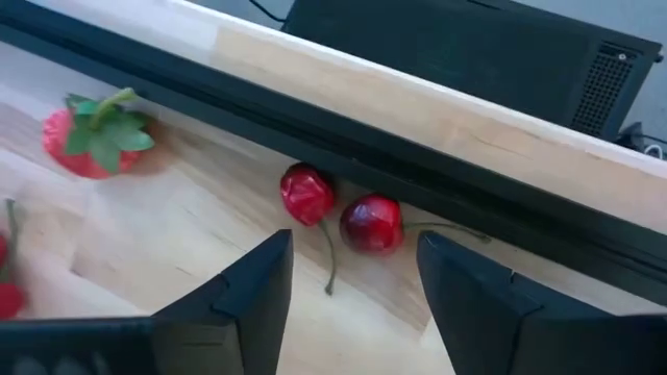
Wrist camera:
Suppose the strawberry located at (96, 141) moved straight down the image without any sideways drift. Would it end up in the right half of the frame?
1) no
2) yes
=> 1
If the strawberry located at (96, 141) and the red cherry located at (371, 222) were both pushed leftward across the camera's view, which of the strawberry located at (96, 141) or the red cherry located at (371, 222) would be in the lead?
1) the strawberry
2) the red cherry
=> 1
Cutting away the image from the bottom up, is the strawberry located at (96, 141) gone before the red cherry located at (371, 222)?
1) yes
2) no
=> 2
